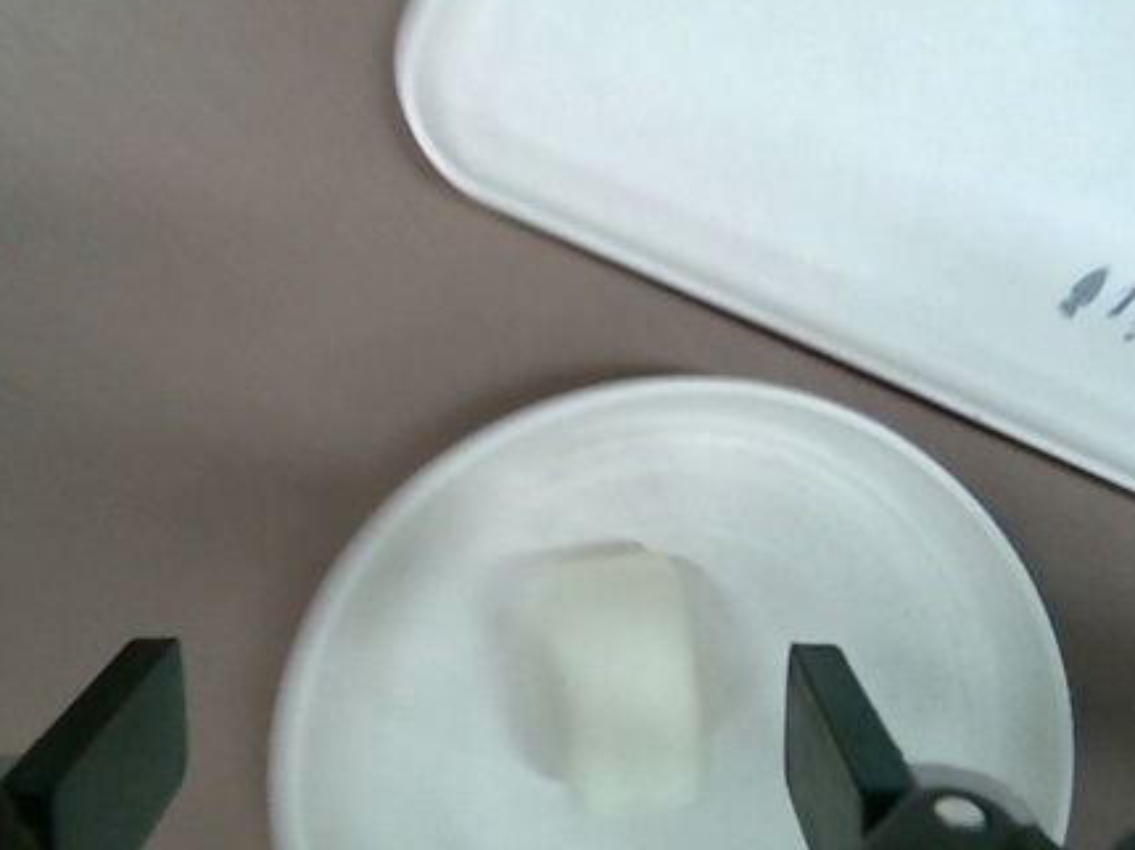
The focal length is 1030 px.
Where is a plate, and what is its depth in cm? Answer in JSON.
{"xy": [384, 729], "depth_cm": 24.9}
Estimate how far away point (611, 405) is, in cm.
24.7
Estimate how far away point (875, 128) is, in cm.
26.1
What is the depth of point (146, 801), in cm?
13.7
